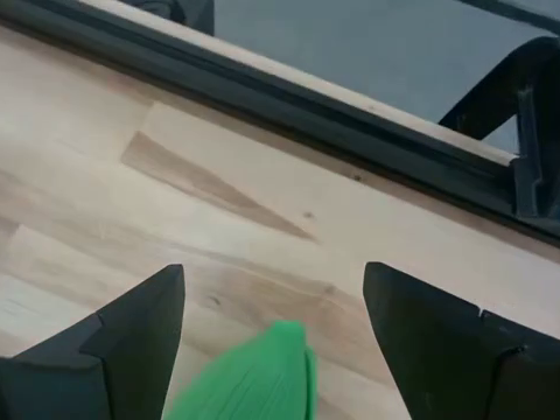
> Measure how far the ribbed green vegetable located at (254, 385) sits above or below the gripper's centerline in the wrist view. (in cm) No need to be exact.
down: 4 cm
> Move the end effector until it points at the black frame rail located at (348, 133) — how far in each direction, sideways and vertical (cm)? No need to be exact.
right: 4 cm and up: 3 cm
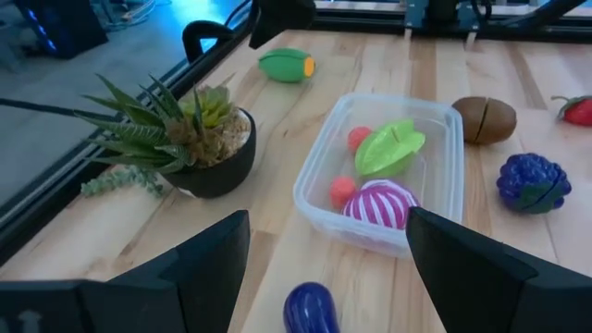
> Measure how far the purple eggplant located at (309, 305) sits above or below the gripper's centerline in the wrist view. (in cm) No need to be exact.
down: 9 cm
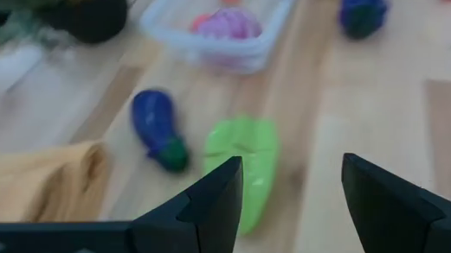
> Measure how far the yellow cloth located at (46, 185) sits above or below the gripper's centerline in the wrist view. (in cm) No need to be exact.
down: 4 cm
